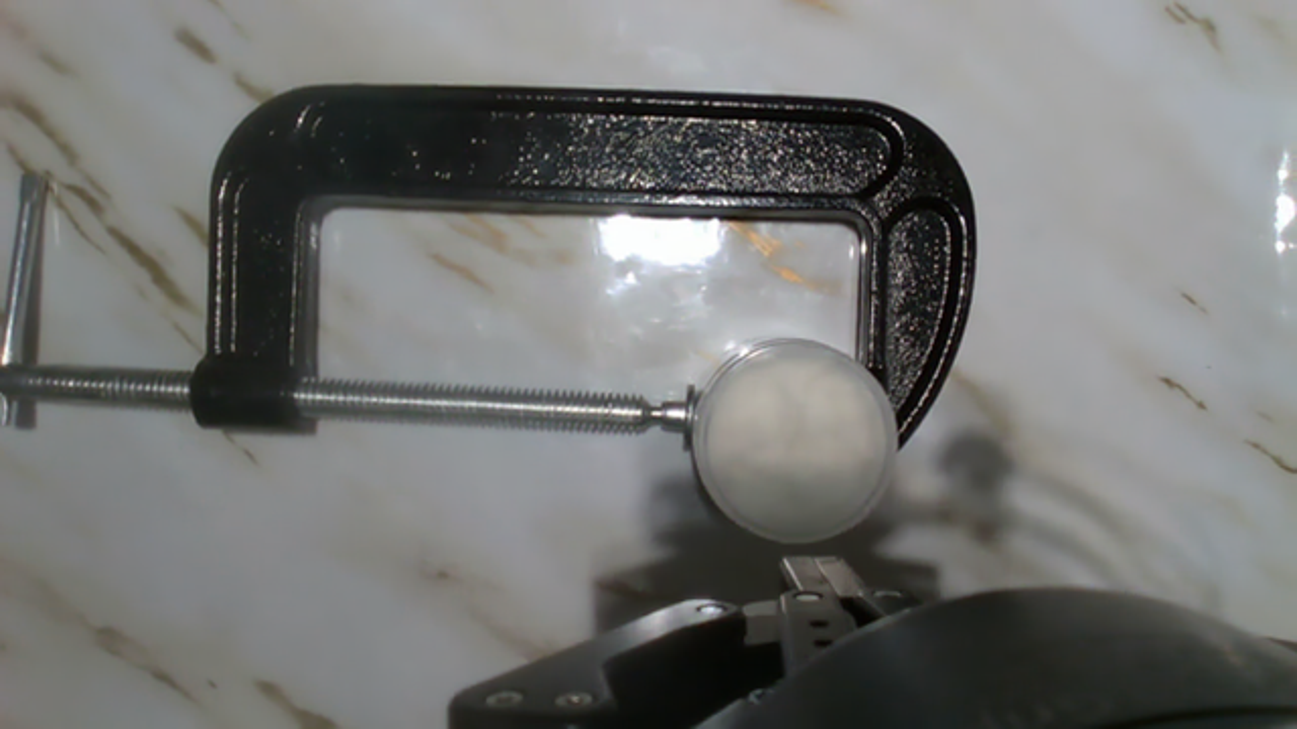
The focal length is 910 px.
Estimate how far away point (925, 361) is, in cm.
35.6
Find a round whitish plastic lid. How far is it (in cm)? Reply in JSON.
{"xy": [795, 418], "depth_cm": 29.8}
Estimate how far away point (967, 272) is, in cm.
35.5
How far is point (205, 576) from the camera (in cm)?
37.8
